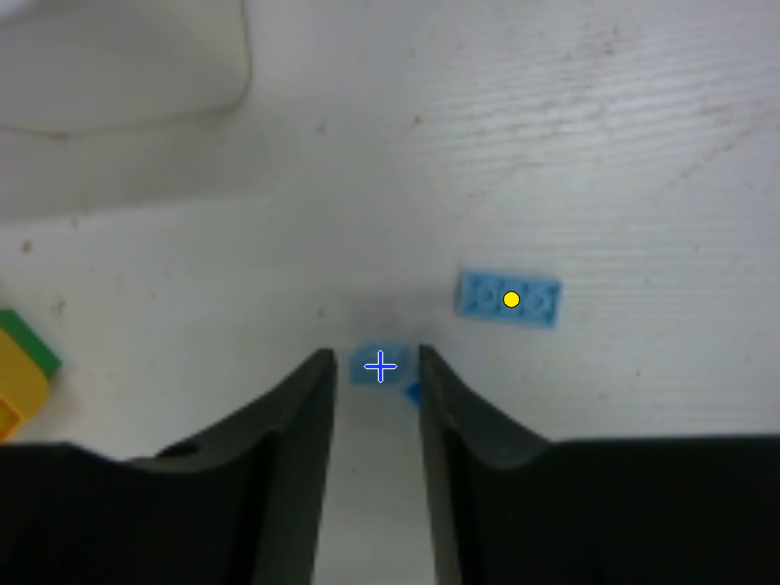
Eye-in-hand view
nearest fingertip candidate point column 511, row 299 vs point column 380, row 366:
point column 380, row 366
